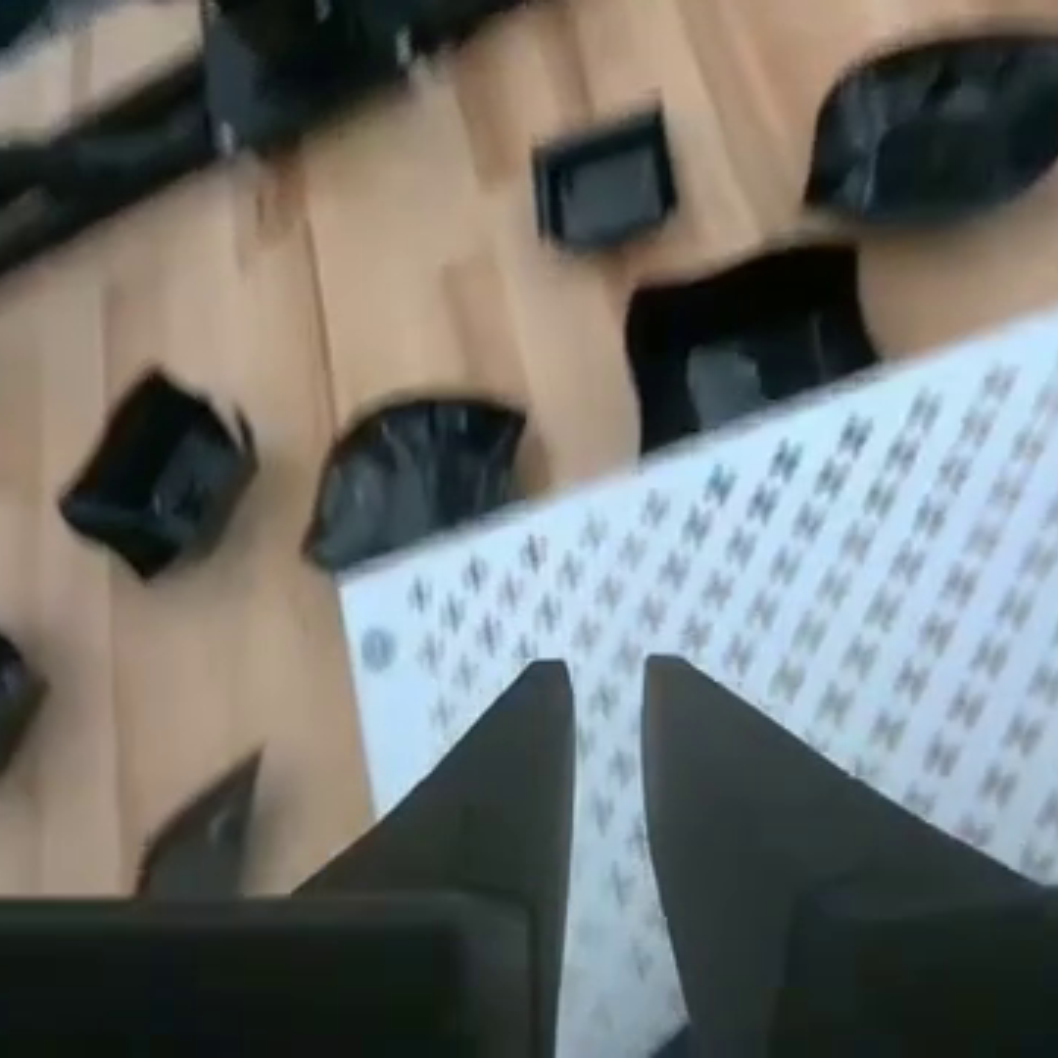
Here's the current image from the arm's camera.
How much jaw opening does the small square black plate at (601, 171) require? Use a full sentence. -> Width-wise, the small square black plate at (601, 171) comes in at 59 mm.
Depth of the small square black plate at (601, 171) from the viewer? Use a full sentence. -> The image puts the small square black plate at (601, 171) at a depth of 421 mm.
